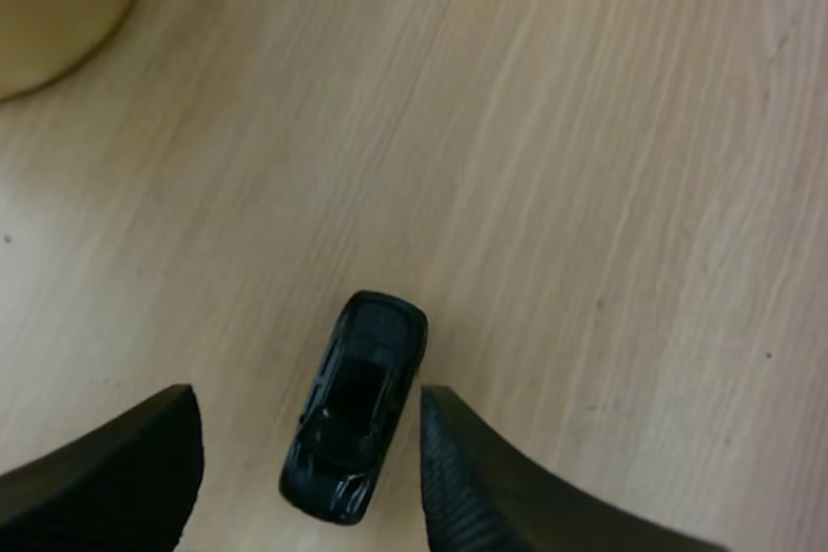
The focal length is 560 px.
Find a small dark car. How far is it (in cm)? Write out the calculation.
Position in the image: (348, 420)
Opposite edges: (314, 515), (393, 296)
Apparent span = sqrt((393 - 314)^2 + (515 - 296)^2) = 233 px
Physical span ≈ 6.6 cm
Depth = focal length * physical span / apparent span = 560 * 6.6 / 233 = 15.9 cm
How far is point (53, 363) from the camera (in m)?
0.185
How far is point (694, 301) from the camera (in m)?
0.175
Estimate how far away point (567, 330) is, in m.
0.176
